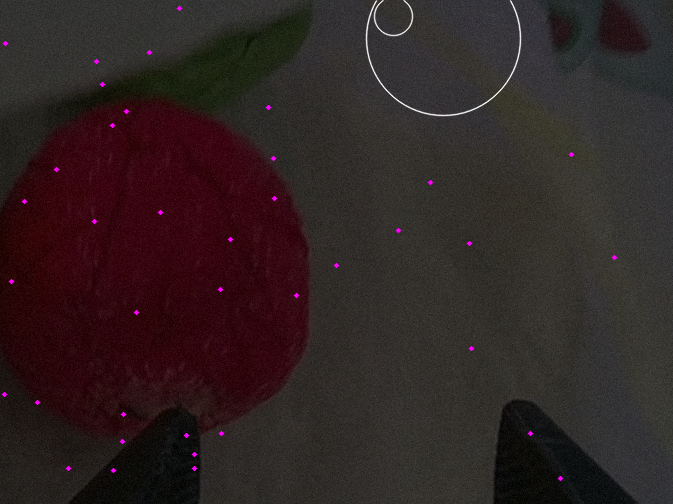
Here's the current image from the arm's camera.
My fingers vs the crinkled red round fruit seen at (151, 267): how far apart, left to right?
0.034 metres left

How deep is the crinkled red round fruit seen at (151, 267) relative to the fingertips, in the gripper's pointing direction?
roughly 0.040 metres

